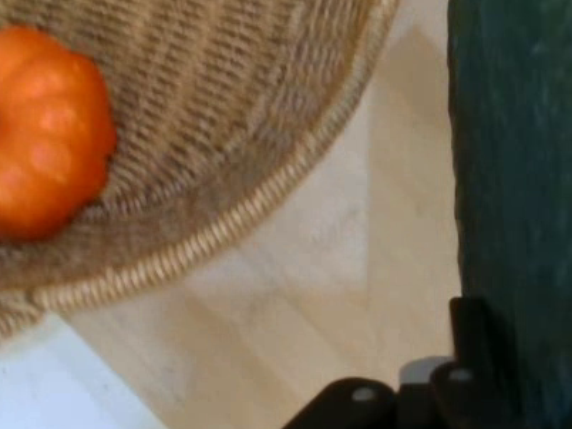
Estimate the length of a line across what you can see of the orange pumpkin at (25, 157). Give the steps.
Actual size ≈ 8.1 cm
Opposite edges: (25, 26), (25, 243)
Size in the image = 243 - 26 = 217 px
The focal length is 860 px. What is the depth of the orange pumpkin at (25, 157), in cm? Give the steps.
Distance = focal length * actual size / size in the image = 860 * 8.1 / 217 = 32.1 cm
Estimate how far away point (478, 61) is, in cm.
18.5
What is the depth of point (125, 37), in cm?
37.2
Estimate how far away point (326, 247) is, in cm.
35.2
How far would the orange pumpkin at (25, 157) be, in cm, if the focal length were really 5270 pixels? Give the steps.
Distance = focal length * actual size / size in the image = 5270 * 8.1 / 217 = 196.7 cm
